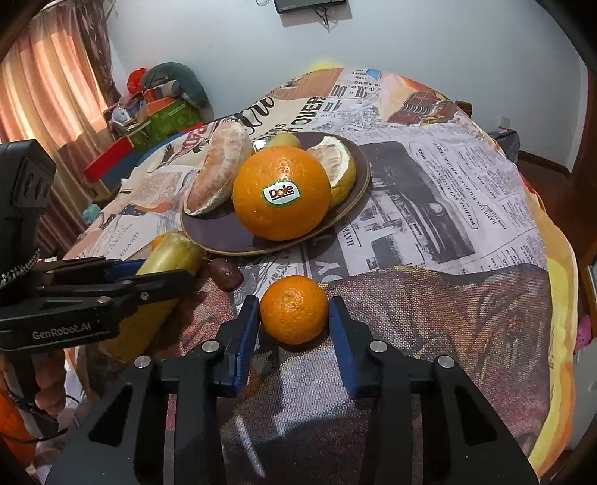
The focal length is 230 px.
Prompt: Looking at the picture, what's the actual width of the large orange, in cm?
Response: 6.3 cm.

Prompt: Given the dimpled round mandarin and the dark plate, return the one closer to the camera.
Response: The dimpled round mandarin.

